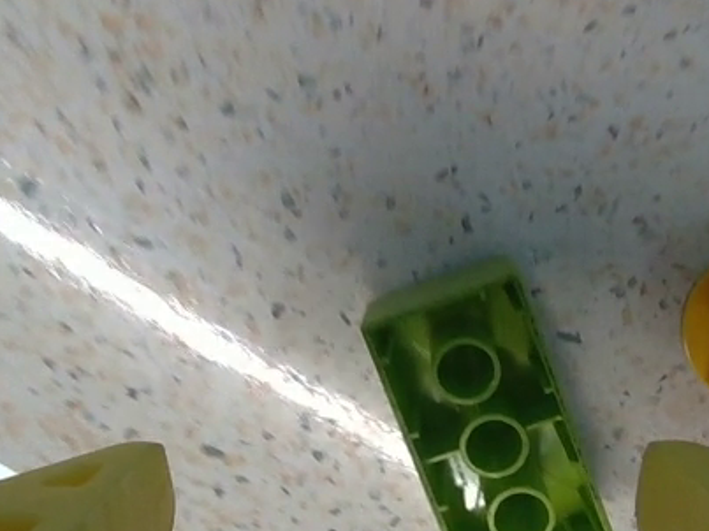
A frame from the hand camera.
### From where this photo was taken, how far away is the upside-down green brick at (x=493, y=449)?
Approximately 13.7 centimetres.

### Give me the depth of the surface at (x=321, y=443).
About 16.2 centimetres.

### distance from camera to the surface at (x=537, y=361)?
13.2 centimetres or so.

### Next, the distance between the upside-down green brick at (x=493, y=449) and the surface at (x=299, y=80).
Around 8.5 centimetres, point to point.

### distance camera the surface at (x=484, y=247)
About 14.8 centimetres from the camera.

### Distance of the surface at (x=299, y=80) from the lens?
It's roughly 14.5 centimetres from the lens.

